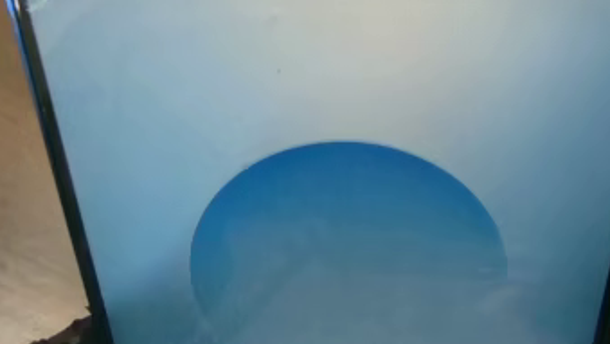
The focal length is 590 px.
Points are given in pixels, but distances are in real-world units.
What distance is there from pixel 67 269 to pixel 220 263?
26.7 centimetres

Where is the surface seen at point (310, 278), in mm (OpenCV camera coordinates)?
(1, 14, 81)

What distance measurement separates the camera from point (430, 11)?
0.205 feet

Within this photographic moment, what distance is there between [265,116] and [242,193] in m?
0.011

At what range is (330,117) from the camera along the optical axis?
0.070 m

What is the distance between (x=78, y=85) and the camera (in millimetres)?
72

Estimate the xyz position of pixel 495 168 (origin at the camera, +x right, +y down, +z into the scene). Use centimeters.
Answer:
(2.4, 0.0, 7.0)

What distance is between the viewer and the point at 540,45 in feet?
0.204

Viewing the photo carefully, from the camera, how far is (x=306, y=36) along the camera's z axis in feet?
0.216

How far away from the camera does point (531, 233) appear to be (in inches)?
2.90

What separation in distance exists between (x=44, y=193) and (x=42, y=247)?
37 mm

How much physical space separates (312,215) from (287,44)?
0.022m

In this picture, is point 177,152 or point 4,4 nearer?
point 177,152

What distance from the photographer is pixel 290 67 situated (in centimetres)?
6.8

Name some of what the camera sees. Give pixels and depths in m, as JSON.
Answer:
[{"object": "phone", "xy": [348, 166], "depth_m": 0.072}]

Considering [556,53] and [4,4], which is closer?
[556,53]

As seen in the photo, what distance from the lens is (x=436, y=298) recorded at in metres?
0.080

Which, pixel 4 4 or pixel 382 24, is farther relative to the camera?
pixel 4 4
